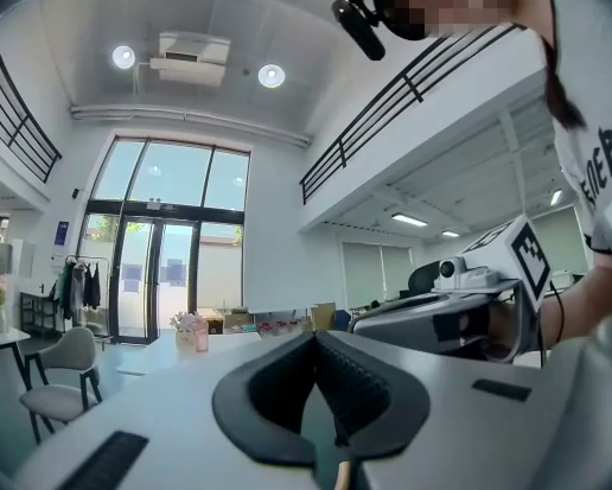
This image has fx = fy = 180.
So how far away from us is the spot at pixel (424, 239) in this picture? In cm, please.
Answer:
That's 570.2 centimetres.
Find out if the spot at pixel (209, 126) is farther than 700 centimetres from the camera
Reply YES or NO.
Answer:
NO.
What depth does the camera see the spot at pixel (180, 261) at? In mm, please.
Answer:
It's 3109 millimetres away.
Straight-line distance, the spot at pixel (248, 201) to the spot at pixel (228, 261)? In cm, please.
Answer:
Somewhere around 130.7 centimetres.
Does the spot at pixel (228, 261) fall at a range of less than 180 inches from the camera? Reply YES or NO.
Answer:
YES.
